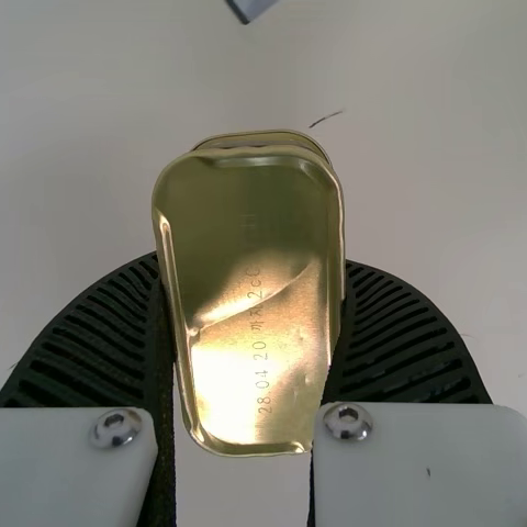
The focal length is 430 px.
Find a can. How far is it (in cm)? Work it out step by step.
Location: (248, 298)
Endpoints: (168, 297), (345, 289)
Size in the image = sqrt((345 - 168)**2 + (297 - 289)**2) = 177 px
Physical size ~ 4.6 cm
Depth = focal length * physical size / size in the image = 430 * 4.6 / 177 = 11.2 cm
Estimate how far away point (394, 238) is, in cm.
25.9
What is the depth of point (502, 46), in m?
0.25
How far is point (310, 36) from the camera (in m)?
0.25
